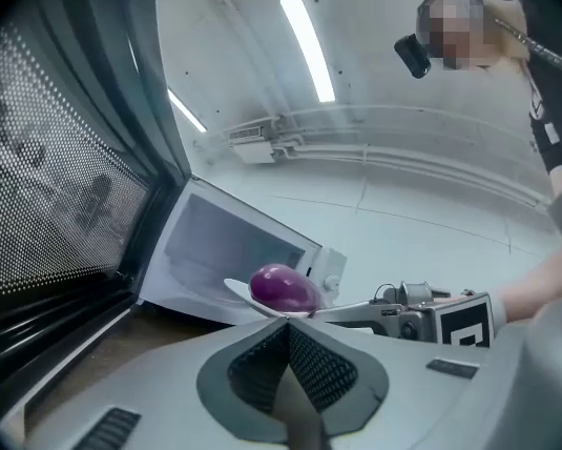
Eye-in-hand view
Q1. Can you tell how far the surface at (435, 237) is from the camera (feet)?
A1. 5.0 ft

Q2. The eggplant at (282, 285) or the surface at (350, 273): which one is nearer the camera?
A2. The eggplant at (282, 285)

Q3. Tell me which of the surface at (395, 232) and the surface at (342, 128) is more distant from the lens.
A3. The surface at (342, 128)

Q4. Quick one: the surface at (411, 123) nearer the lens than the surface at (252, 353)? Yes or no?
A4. No

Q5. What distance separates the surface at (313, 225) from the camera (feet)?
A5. 7.6 ft

